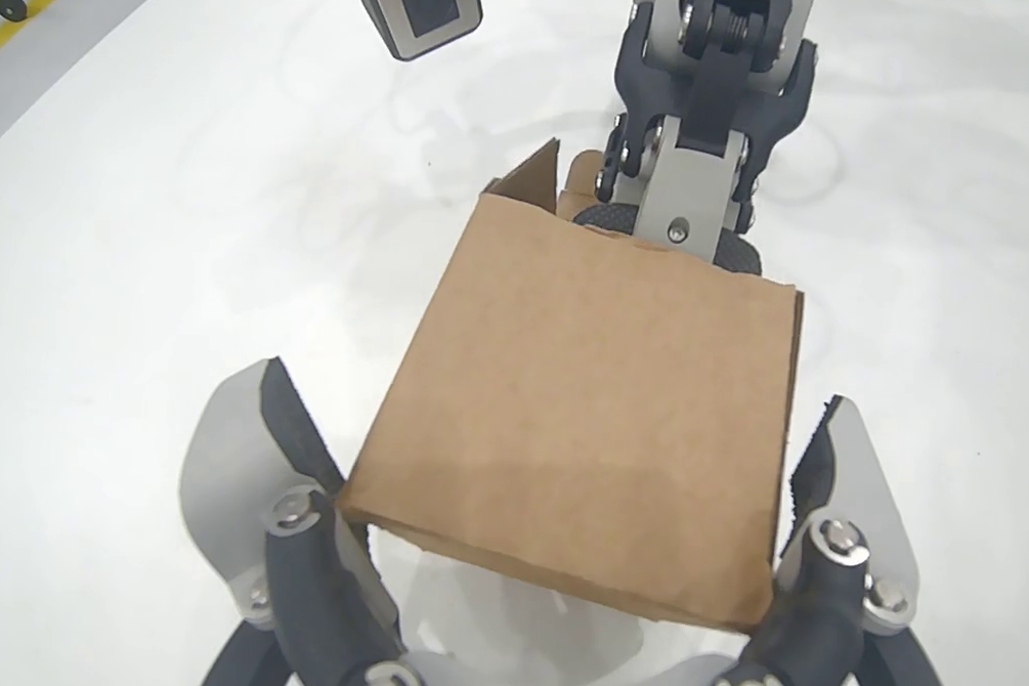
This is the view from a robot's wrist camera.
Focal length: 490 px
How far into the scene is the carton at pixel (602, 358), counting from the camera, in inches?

~4.2 in

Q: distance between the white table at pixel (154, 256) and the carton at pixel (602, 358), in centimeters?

~20.8 cm

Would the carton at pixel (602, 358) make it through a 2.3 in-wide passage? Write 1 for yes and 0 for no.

0

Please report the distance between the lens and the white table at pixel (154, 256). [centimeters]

~19.6 cm

